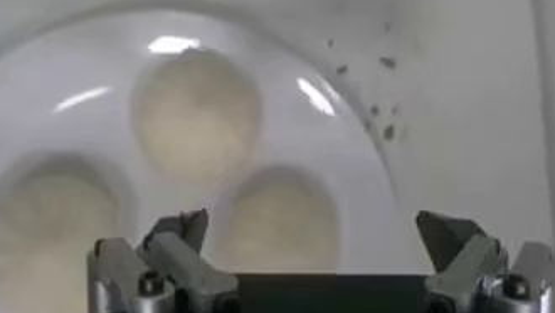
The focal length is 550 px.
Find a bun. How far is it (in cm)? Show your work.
Position in the image: (195, 115)
Opposite edges: (143, 77), (249, 155)
Span in pixels = sqrt((249 - 143)^2 + (155 - 77)^2) = 132 px
True span: about 8.7 cm
Distance from the camera = focal length * true span / span in pixels = 550 * 8.7 / 132 = 36.2 cm
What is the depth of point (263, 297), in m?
0.153
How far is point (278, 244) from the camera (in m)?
0.373
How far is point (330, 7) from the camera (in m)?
0.417
